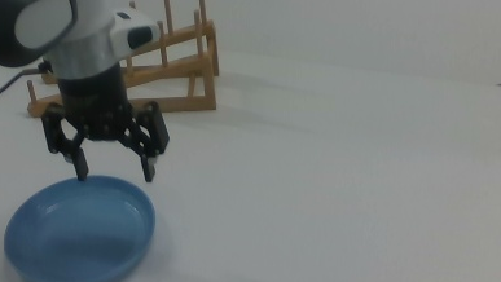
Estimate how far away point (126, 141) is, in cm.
90.8
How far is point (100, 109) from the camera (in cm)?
87.2
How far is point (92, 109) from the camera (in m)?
0.871
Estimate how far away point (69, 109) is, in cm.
88.3
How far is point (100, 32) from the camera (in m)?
0.829
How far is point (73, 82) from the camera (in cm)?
86.3
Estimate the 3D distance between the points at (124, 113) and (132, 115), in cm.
1.1
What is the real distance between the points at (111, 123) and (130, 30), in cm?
11.7
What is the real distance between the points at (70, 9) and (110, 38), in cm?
7.9
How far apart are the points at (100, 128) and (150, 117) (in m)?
0.068
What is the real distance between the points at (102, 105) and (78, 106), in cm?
2.7
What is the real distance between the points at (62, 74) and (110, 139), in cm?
11.6
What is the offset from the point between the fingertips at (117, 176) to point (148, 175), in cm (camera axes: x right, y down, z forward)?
3.8, -0.5, -3.0
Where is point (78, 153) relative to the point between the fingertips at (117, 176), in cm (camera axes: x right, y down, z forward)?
-4.7, -2.9, -0.4
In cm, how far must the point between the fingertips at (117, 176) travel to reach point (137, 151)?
6.5
